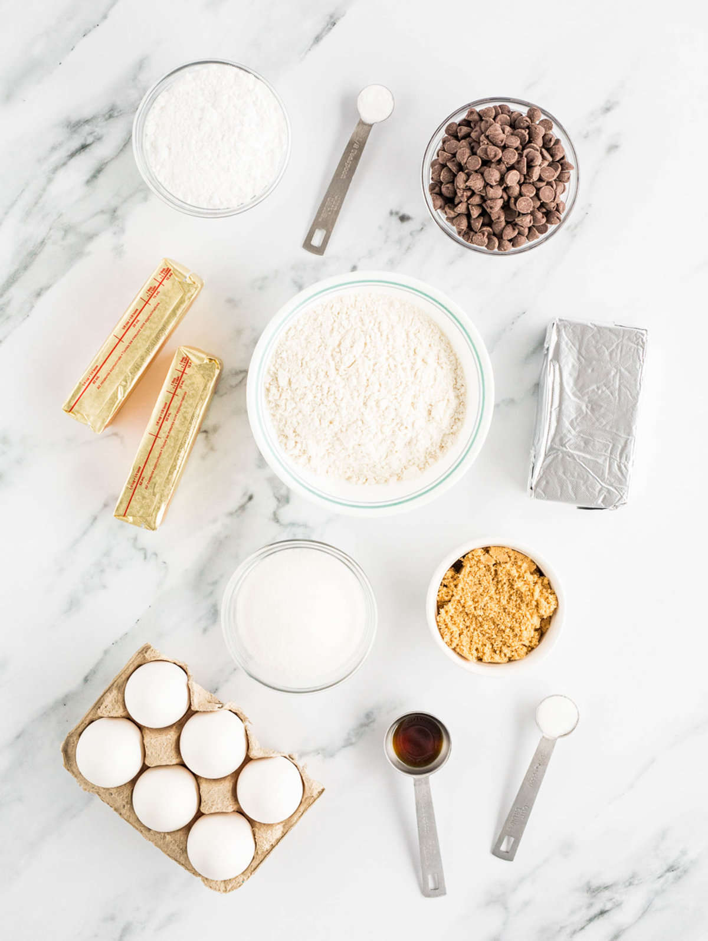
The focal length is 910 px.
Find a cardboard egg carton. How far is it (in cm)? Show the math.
Location: (170, 754)
Endpoints: (97, 700), (274, 845)
Span in the image = sqrt((274 - 97)**2 + (845 - 700)**2) = 229 px
True span ~ 14.2 cm
Depth = focal length * true span / span in the image = 910 * 14.2 / 229 = 56.4 cm
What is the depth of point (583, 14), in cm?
59.5
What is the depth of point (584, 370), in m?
0.576
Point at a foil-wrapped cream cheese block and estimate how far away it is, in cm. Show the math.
Location: (586, 414)
Endpoints: (577, 504), (598, 324)
Span in the image = sqrt((598 - 577)**2 + (504 - 324)**2) = 181 px
True span ~ 11.5 cm
Depth = focal length * true span / span in the image = 910 * 11.5 / 181 = 57.8 cm
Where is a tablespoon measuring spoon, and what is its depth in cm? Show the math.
Location: (426, 761)
Endpoints: (413, 712), (434, 897)
Span in the image = sqrt((434 - 413)**2 + (897 - 712)**2) = 186 px
True span ~ 12.4 cm
Depth = focal length * true span / span in the image = 910 * 12.4 / 186 = 60.7 cm
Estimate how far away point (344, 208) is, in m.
0.598
